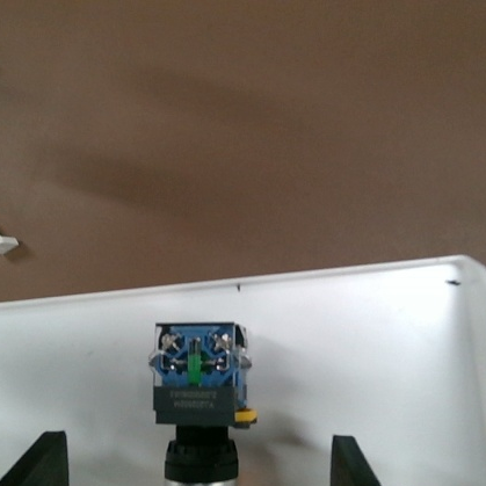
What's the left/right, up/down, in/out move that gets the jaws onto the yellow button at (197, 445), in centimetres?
left by 0.3, down by 0.8, forward by 1.4
